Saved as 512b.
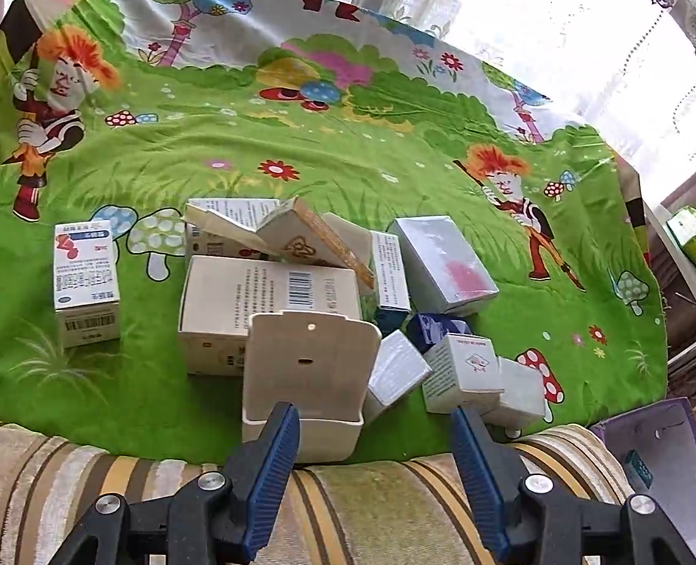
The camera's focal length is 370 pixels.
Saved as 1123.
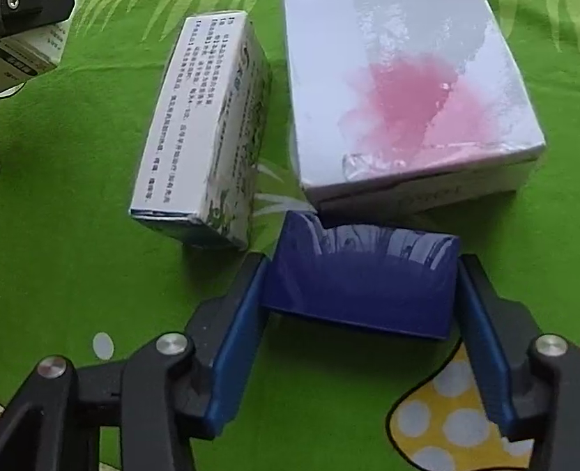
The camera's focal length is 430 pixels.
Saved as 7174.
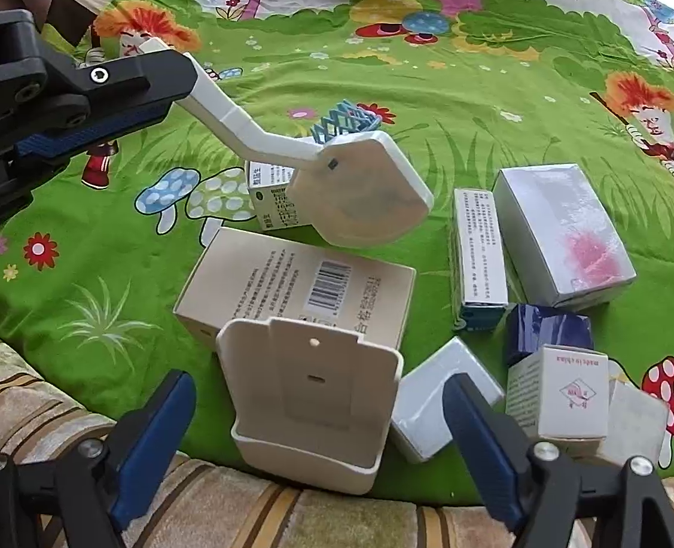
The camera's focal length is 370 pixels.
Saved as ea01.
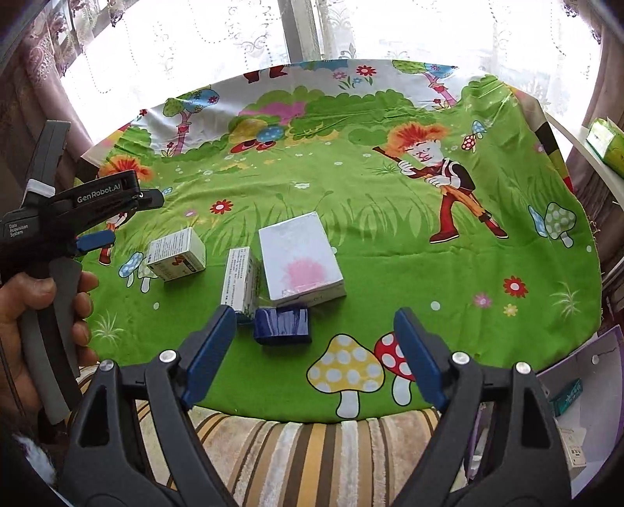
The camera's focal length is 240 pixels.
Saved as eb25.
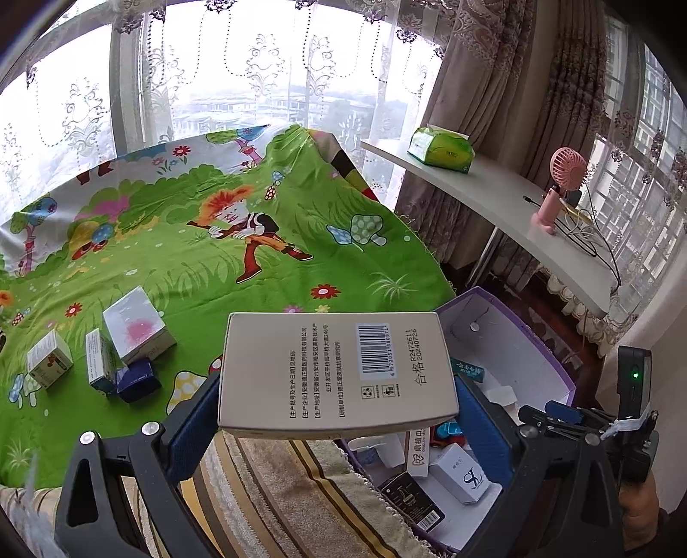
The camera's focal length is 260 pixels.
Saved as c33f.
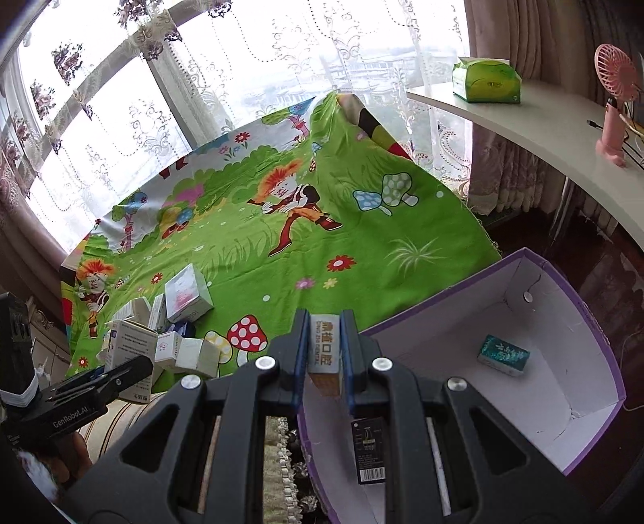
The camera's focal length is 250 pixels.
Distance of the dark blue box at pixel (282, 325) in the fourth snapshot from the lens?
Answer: Close to 0.194 meters.
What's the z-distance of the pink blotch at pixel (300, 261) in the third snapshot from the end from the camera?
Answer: Estimated at 0.219 meters.
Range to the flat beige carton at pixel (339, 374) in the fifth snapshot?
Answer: Its depth is about 0.097 meters.
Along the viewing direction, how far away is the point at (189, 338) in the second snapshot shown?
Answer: It's 0.083 meters away.
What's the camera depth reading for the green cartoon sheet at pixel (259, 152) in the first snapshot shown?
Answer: Roughly 0.362 meters.
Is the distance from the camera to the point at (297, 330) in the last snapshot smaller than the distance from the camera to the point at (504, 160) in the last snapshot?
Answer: Yep
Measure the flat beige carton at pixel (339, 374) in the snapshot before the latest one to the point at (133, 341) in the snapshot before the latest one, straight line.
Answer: I'd say 0.244 meters.
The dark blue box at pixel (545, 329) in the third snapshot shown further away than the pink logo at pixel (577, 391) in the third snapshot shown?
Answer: Yep
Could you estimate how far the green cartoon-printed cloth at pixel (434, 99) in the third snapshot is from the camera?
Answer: About 0.297 meters from the camera.
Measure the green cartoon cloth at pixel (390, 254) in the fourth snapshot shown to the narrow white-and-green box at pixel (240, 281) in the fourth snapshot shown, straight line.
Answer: approx 0.157 meters
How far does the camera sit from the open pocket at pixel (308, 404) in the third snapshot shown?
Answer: I'd say 0.143 meters.
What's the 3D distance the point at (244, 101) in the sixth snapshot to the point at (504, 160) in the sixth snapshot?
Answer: Close to 0.939 meters.
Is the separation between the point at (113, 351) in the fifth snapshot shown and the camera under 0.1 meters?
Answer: Nope
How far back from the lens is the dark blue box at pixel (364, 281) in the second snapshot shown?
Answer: It's 0.104 meters away.
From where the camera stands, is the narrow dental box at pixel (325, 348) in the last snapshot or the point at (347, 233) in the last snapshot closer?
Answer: The narrow dental box at pixel (325, 348) in the last snapshot is in front.
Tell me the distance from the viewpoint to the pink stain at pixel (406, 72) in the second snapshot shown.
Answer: The pink stain at pixel (406, 72) in the second snapshot shown sits about 0.107 meters away.
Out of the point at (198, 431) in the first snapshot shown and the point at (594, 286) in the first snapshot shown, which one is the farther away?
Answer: My answer is the point at (594, 286) in the first snapshot shown.
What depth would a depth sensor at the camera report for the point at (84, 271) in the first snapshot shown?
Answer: 0.172 meters or so.
